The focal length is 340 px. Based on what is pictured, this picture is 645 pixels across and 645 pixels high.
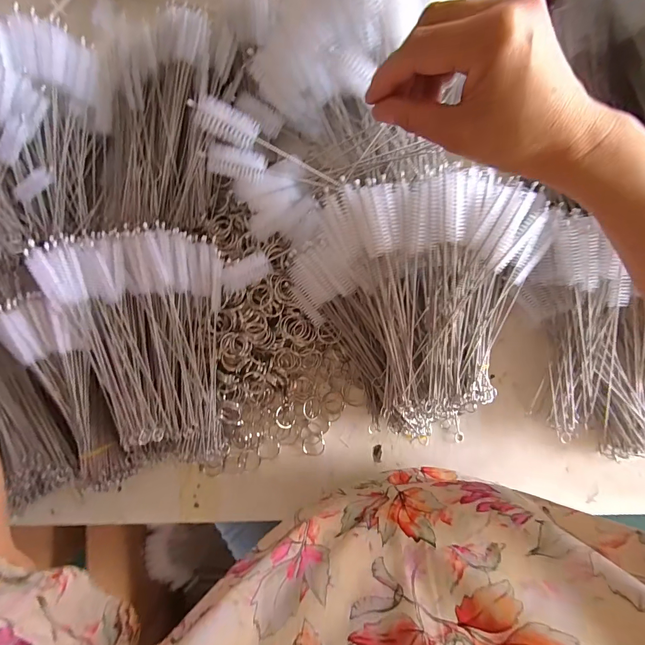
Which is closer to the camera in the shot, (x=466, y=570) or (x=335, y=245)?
(x=466, y=570)

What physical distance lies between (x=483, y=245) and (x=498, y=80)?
0.443ft

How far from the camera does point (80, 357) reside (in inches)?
13.08

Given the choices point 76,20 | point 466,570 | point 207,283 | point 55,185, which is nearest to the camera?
point 466,570

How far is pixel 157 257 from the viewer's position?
0.32 meters

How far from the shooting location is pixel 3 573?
0.728ft

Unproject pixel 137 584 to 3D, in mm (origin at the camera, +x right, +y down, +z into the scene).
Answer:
(-424, 600, 786)

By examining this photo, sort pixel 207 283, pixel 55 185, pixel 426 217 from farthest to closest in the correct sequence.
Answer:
pixel 55 185 → pixel 207 283 → pixel 426 217

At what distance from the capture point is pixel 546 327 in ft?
1.10

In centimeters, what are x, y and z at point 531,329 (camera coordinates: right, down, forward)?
(20.9, 0.7, 34.4)

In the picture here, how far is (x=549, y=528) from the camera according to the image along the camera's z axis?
0.20m

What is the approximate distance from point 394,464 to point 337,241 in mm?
241

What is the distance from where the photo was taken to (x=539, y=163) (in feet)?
0.63

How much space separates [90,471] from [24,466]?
0.234ft

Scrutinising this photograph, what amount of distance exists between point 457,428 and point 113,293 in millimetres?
368

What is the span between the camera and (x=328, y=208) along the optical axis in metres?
0.27

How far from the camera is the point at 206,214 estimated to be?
36.6 centimetres

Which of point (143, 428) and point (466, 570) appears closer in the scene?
point (466, 570)

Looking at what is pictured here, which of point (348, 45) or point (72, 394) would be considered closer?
point (348, 45)

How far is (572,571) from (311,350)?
0.26m

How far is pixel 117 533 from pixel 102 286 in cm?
66.8

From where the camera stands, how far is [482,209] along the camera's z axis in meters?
0.27

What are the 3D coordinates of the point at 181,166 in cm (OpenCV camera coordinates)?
(-15.0, -16.6, 36.4)
